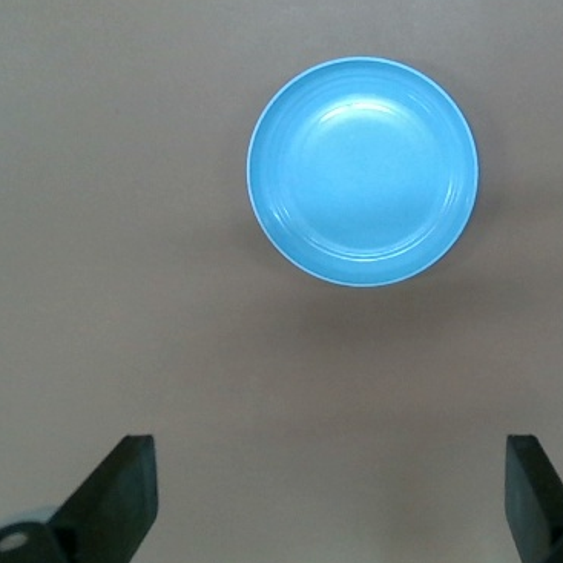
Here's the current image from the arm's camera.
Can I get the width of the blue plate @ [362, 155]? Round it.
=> roughly 8 inches
